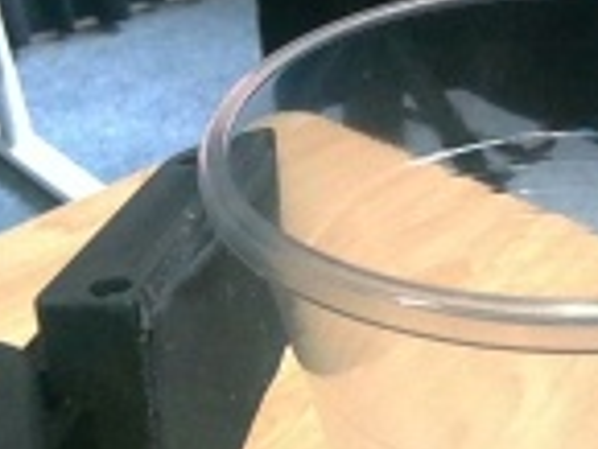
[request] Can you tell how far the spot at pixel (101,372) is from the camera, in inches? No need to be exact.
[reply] 3 in
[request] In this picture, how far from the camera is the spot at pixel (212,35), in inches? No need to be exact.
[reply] 91 in
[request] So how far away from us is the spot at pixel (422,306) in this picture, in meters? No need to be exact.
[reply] 0.06 m
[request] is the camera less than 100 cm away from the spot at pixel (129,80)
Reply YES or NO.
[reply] NO
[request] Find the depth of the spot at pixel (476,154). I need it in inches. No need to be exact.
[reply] 6 in
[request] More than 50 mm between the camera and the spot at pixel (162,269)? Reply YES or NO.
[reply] YES
